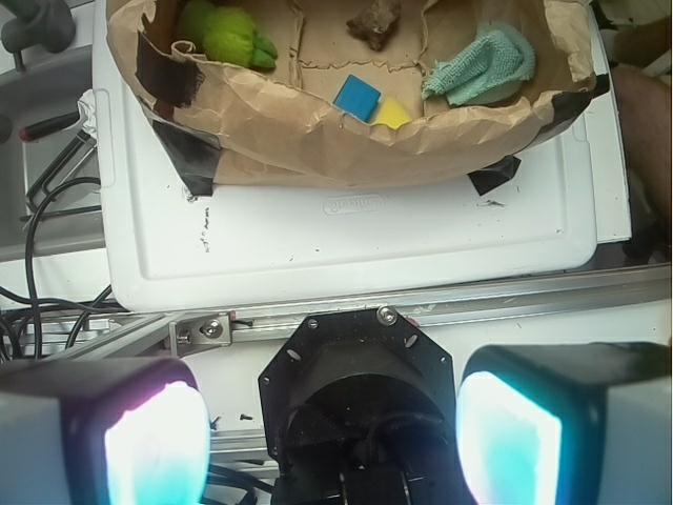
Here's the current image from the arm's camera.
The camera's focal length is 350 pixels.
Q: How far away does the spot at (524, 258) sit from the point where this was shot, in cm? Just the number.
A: 27.0
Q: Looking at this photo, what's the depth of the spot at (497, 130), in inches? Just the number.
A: 6.5
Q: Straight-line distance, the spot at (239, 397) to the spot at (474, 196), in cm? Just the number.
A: 25.0
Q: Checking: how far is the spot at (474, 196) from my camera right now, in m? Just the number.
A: 0.274
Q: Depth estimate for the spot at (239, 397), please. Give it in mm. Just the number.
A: 280
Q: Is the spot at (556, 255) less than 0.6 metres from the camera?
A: yes
